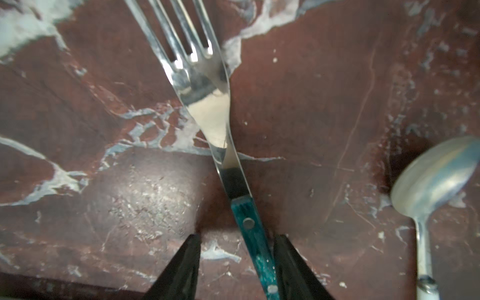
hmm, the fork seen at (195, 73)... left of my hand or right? left
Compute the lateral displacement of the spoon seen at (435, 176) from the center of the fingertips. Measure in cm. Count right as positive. 8.8
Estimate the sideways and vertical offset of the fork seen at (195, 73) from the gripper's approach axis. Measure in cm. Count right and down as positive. (-1.8, -8.2)
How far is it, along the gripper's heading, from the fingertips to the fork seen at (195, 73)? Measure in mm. 17
